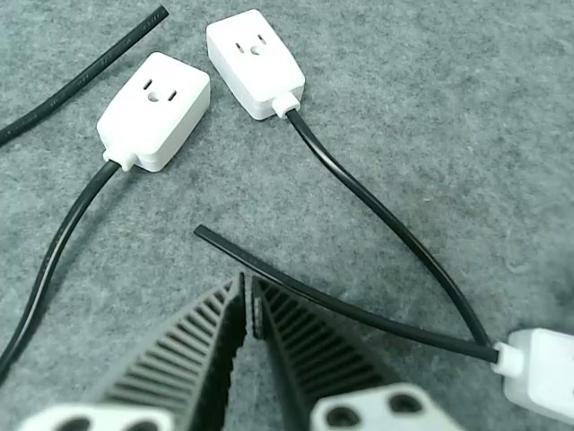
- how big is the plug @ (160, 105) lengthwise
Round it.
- Roughly 5 cm.
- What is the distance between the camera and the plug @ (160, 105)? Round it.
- Roughly 17 cm.
